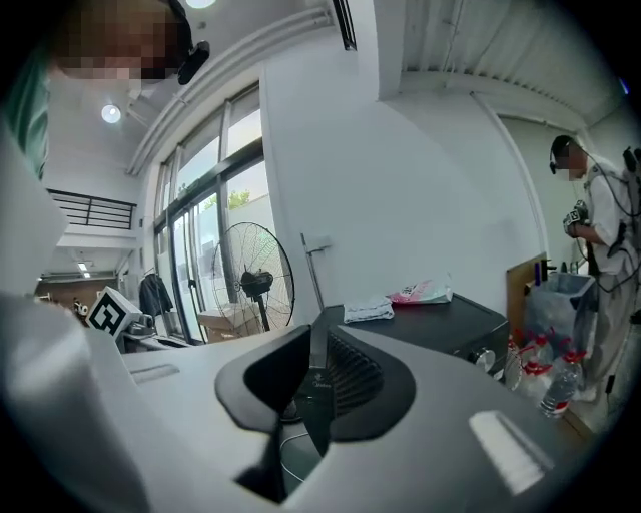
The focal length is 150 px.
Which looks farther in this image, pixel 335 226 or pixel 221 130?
pixel 221 130

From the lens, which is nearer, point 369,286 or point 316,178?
point 369,286

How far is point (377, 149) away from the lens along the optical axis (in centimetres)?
97.7

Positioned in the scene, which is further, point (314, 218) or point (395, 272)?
point (314, 218)

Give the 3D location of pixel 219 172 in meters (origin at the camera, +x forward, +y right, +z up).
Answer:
(1.711, -1.338, 1.056)

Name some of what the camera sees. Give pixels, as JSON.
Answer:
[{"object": "knob", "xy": [486, 358]}]

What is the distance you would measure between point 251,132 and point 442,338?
261.5 centimetres

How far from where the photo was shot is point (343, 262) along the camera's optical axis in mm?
1048

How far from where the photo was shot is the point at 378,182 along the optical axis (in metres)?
0.980

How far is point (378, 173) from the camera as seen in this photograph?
3.211 feet

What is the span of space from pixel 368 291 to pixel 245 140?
2.358 m

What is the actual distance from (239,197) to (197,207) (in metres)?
0.970

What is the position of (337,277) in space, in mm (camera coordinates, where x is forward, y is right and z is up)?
(1059, 130, -186)

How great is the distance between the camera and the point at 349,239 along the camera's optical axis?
103.9cm

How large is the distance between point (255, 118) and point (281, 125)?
1003mm

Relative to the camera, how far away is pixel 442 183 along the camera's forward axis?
848 millimetres

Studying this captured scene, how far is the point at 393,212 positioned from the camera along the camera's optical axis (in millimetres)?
953

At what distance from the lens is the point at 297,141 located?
115.7 centimetres
